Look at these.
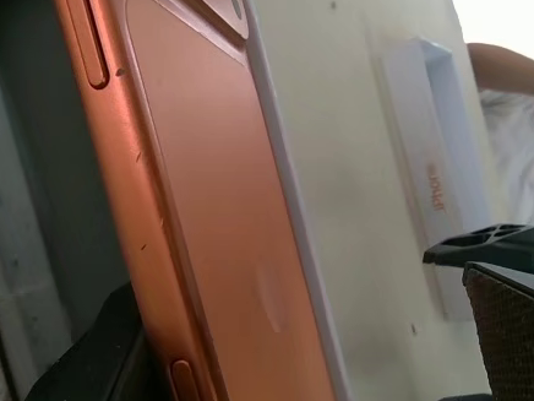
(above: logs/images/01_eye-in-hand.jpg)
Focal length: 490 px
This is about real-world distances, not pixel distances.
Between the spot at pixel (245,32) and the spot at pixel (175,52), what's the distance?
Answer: Approx. 56 mm
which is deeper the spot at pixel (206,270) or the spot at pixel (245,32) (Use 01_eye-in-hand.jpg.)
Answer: The spot at pixel (245,32)
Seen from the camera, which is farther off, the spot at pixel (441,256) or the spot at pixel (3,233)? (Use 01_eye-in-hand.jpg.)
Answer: The spot at pixel (441,256)
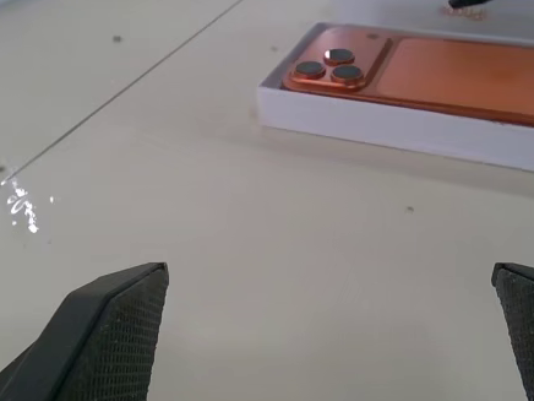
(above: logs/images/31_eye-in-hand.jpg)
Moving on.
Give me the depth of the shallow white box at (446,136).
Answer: Approx. 214 mm
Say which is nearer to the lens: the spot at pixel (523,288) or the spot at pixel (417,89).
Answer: The spot at pixel (523,288)
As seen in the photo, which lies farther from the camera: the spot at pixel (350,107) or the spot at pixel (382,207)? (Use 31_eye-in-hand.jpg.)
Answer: The spot at pixel (350,107)
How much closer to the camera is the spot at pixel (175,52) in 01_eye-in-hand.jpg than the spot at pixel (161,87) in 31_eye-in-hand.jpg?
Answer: 206 mm
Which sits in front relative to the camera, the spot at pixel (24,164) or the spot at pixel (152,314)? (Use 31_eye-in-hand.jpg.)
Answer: The spot at pixel (152,314)
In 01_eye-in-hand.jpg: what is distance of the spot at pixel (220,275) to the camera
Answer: Approx. 78 mm
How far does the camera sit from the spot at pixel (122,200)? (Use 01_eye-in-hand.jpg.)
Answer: Approx. 68 mm
